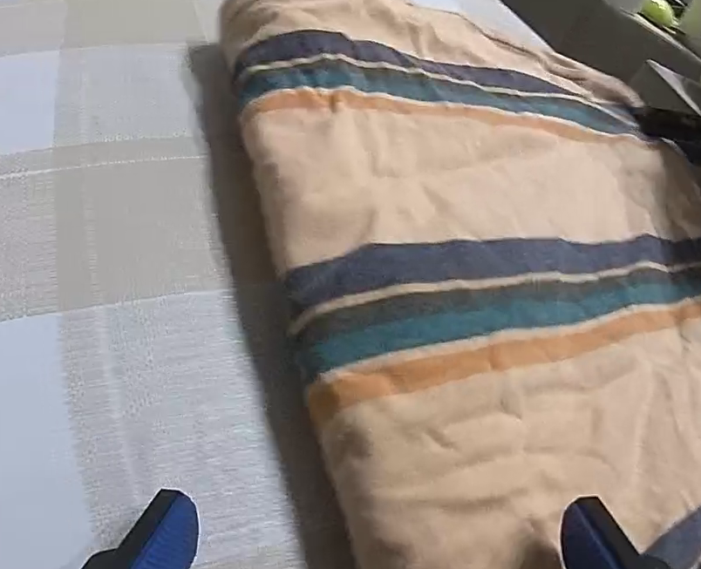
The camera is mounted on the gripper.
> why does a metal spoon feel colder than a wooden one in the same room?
metal conducts heat away from your hand faster than wood does, so it feels colder even at the same temperature.
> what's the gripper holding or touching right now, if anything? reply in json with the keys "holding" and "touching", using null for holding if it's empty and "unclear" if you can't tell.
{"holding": null, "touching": "unclear"}
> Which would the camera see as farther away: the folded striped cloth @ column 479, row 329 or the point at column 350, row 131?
point at column 350, row 131
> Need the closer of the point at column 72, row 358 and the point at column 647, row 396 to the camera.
point at column 72, row 358
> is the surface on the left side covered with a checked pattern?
yes, it has a pale checked pattern in white and beige.
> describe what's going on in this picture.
a folded peach-colored cloth with navy, teal and orange stripes lies on a pale checked covering. two blue and black gripper tips poke in at the bottom, spread apart. a dark object and something yellow-green are partly visible in the top right corner.
